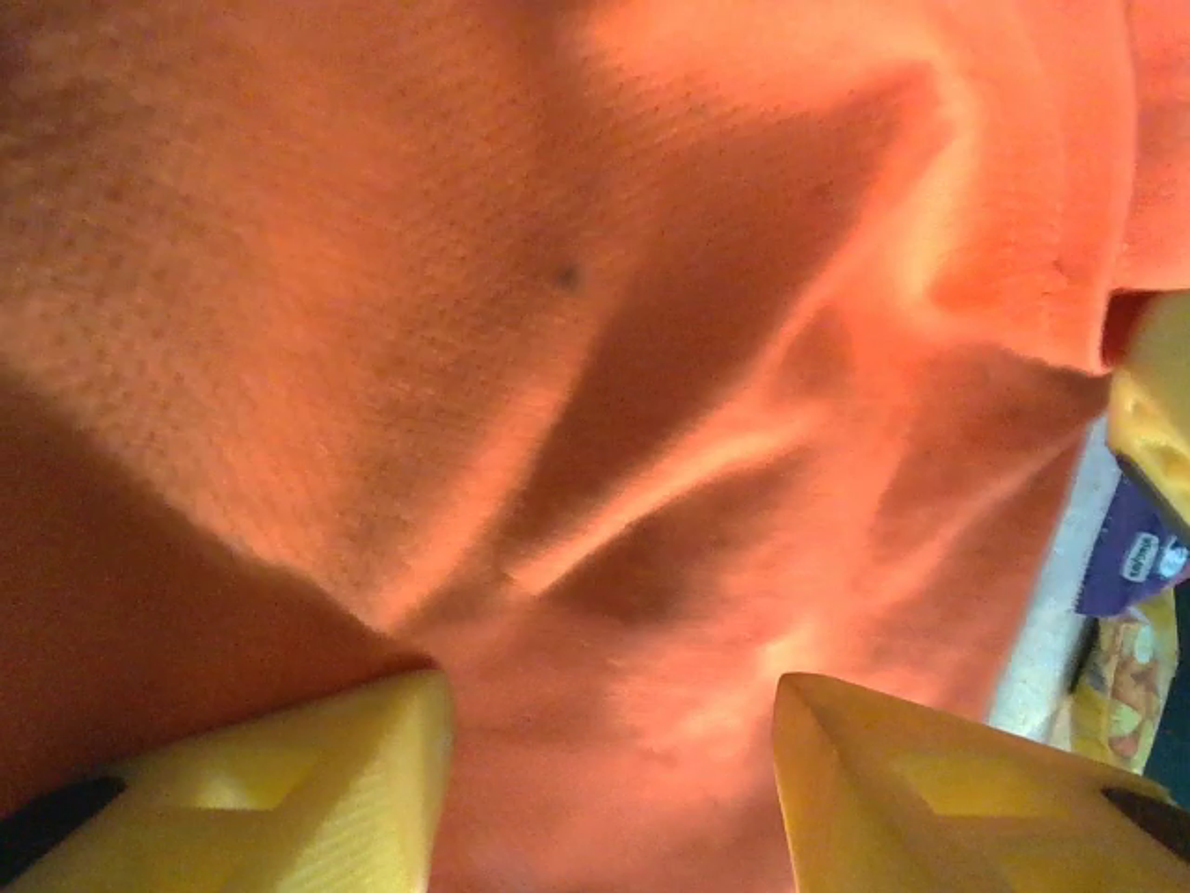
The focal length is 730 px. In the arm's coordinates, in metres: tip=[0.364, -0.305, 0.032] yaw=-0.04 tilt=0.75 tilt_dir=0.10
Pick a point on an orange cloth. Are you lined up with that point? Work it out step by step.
Orange cloth: pixel (618, 361)
Spot straight below the gripper: (550, 669)
Gap right in the picture ≈ 0.010 m
Gap up in the picture ≈ 0.043 m
Picture right, in the arm's axes = (cos(yaw), sin(yaw)) = (cos(-0.04), sin(-0.04)) = (0.999, -0.040)
Picture up, in the arm's axes = (-sin(yaw), cos(yaw)) = (0.040, 0.999)
Move = gap right * picture right + gap up * picture up = 0.010 * (0.999, -0.040) + 0.043 * (0.040, 0.999) = (0.012, 0.043) m
Target = tip + move = (0.364, -0.305) + (0.012, 0.043) = (0.376, -0.262) m
Length of the move = sqrt(0.012^2 + 0.043^2) = 0.045 m
Lined up (within 0.02 m)? 0.045 >= 0.02, so no
